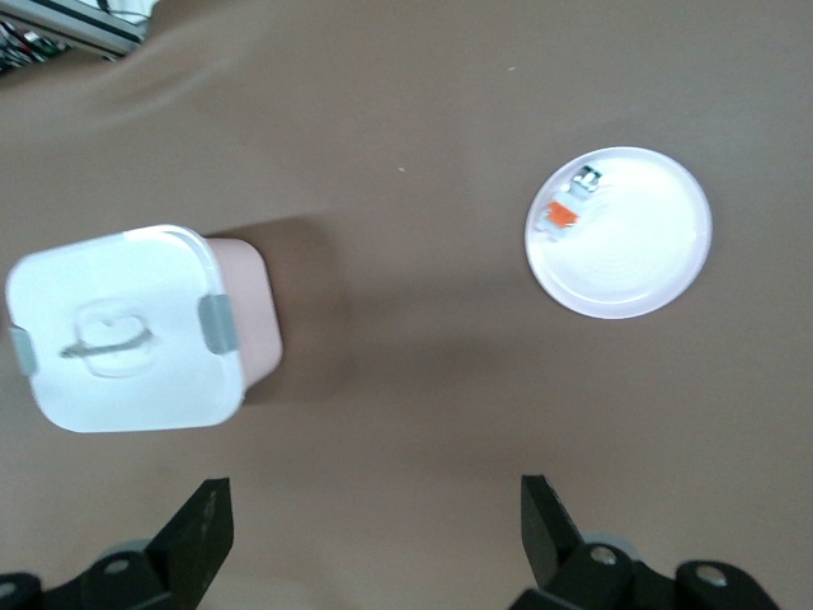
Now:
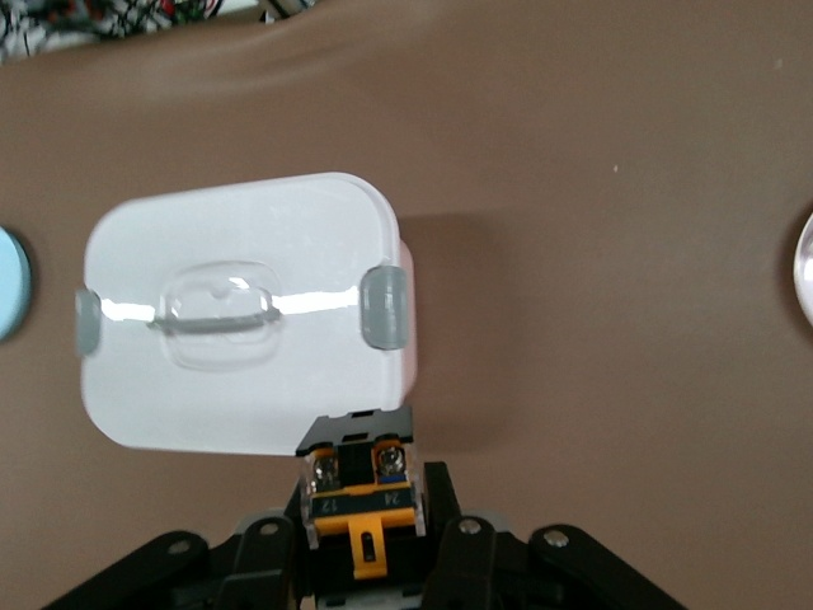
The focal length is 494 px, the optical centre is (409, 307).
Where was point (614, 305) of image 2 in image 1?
[412, 279]
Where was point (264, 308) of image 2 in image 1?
[140, 330]
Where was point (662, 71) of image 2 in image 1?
[425, 80]
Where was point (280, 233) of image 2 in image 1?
[136, 275]
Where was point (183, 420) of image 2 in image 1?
[109, 411]
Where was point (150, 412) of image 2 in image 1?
[86, 409]
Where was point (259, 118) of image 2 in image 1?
[126, 148]
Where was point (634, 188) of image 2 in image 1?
[415, 184]
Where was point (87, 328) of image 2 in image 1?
[25, 355]
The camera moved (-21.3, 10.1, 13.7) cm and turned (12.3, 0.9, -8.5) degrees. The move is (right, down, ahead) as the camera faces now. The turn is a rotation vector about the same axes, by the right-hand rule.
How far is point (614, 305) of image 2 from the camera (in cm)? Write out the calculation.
Match in image 1: (412, 279)
Lens distortion: small
Without the rotation = (412, 279) rotated by (-12.3, -0.9, 8.5) degrees = (400, 386)
Shift in x = 400 − 614 = -214 px
Pixels from centre = 400 − 409 = -9 px
Depth = (focal length × move right − pixels from centre × move ahead) / shift = (494 × (-21.3) − (-9) × 13.7) / (-214) = (-10522.2 − (-123.3)) / (-214) = -10398.9 / (-214) = 48.6 cm
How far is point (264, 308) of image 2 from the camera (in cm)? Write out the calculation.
Match in image 1: (140, 330)
Lens distortion: small
Without the rotation = (140, 330) rotated by (-12.3, -0.9, 8.5) degrees = (114, 397)
Shift in x = 114 − 264 = -150 px
Pixels from centre = 114 − 409 = -295 px
Depth = (focal length × move right − pixels from centre × move ahead) / shift = (494 × (-21.3) − (-295) × 13.7) / (-150) = (-10522.2 − (-4041.5)) / (-150) = -6480.7 / (-150) = 43.2 cm
